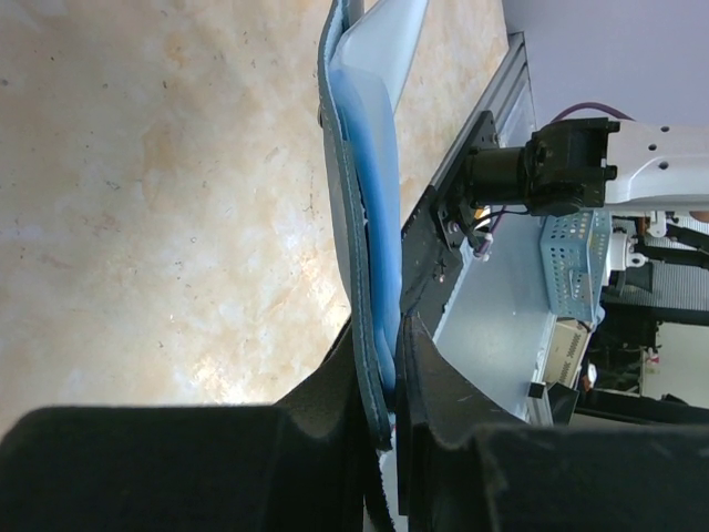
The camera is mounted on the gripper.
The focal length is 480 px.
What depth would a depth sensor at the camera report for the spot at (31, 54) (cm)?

18.1 cm

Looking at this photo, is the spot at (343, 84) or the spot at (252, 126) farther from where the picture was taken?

the spot at (252, 126)

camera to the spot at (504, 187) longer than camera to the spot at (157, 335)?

yes

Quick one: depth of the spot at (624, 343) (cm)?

386.4 cm

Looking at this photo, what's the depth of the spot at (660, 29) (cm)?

60.2 cm

